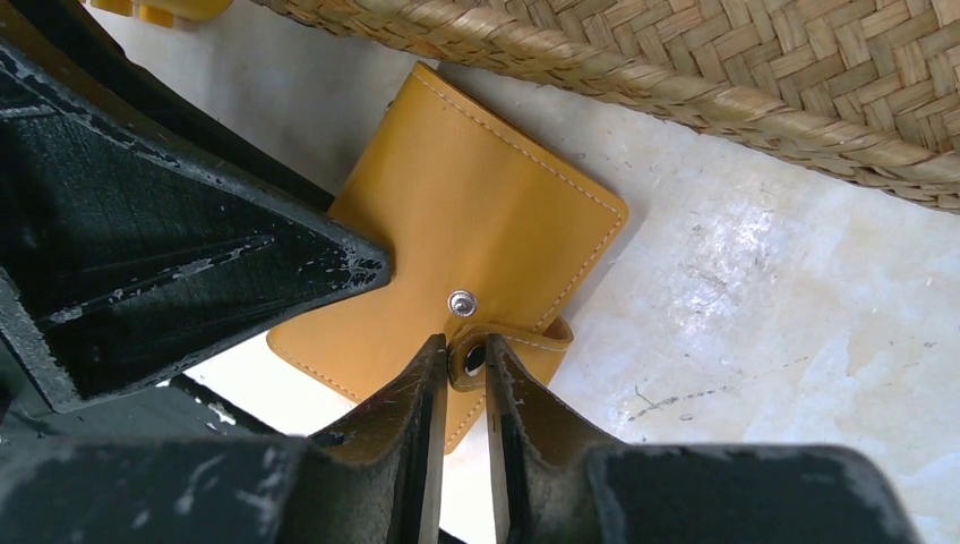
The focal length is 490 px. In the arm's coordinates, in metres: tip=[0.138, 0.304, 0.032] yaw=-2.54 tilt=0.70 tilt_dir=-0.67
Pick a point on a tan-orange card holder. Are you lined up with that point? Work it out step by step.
Tan-orange card holder: pixel (495, 223)
Where the gripper would land if it went straight down: (467, 343)
Gap right in the image ≈ 0.008 m
Gap up in the image ≈ 0.036 m
Image right, in the arm's axes = (cos(yaw), sin(yaw)) = (cos(-2.54), sin(-2.54)) = (-0.824, -0.566)
Image up, in the arm's axes = (-sin(yaw), cos(yaw)) = (0.566, -0.824)
Move = gap right · image right + gap up · image up = 0.008 · (-0.824, -0.566) + 0.036 · (0.566, -0.824) = (0.014, -0.034) m
Goal = tip + move = (0.138, 0.304) + (0.014, -0.034) = (0.152, 0.270) m
Length of the move = √(0.014² + (-0.034)²) = 0.037 m
Lined up (within 0.02 m)? 0.037 ≥ 0.02, so no
